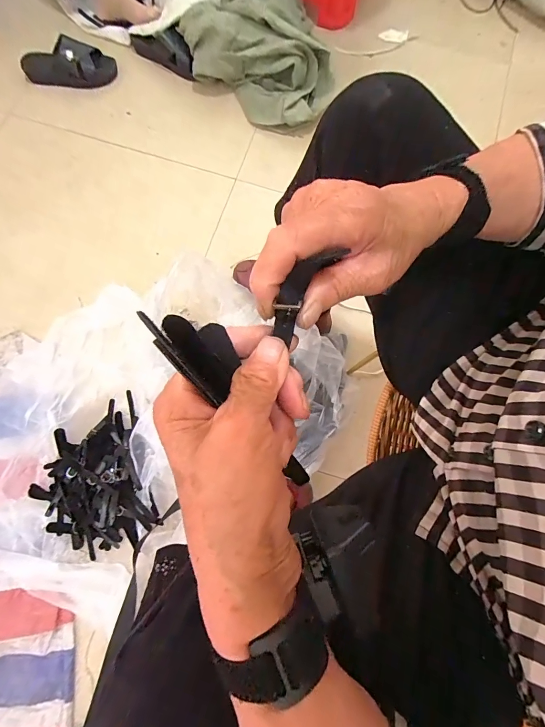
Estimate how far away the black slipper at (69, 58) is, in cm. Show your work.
Opposite edges: (20, 60), (117, 69)
True size parallel to the image plane ≈ 24.9 cm
Apparent size = sqrt((117 - 20)^2 + (69 - 60)^2) = 97 px
Focal length ≈ 340 px
Depth = focal length * true size / apparent size = 340 * 24.9 / 97 = 87.3 cm
